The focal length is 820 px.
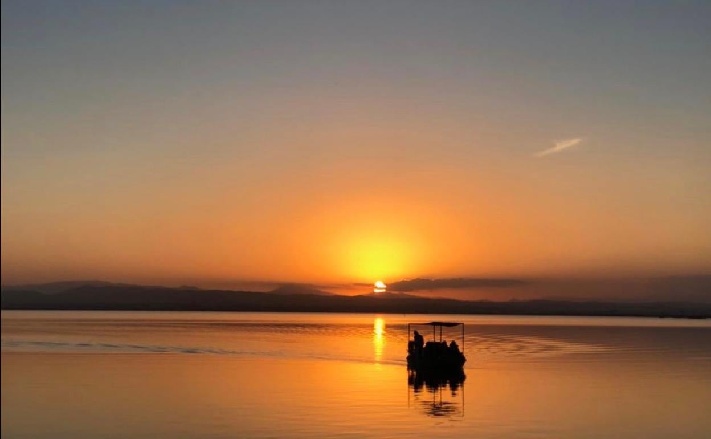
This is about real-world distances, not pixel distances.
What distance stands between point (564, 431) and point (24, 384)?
30.7m

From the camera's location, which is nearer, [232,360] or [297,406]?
[297,406]

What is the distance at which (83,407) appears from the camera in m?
37.8

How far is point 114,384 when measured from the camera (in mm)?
47375

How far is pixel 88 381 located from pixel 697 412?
33.5 m

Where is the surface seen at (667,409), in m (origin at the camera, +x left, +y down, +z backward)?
(-14.99, 9.11, -39.09)

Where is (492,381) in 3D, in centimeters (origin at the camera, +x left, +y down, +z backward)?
(-849, 1001, -5053)

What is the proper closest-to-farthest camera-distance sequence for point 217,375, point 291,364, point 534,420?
point 534,420, point 217,375, point 291,364

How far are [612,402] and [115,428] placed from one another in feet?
79.9

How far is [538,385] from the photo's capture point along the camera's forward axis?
48281mm

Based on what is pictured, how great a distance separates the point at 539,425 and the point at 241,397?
51.7ft

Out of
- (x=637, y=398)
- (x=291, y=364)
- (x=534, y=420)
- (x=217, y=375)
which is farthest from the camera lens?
(x=291, y=364)

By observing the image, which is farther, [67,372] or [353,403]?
[67,372]

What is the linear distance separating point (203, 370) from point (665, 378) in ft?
102

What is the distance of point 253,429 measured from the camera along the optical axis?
103ft

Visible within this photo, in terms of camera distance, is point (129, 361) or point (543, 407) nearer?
point (543, 407)

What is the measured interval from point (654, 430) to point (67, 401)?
27.1 metres

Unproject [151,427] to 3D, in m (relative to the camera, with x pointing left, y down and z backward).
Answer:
(8.19, 8.35, -32.78)

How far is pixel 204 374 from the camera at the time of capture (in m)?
53.9

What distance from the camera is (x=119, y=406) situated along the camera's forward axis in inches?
1519

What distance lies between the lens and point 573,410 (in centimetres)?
3862

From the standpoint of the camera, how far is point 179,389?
45562 mm

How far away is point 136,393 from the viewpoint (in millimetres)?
43531
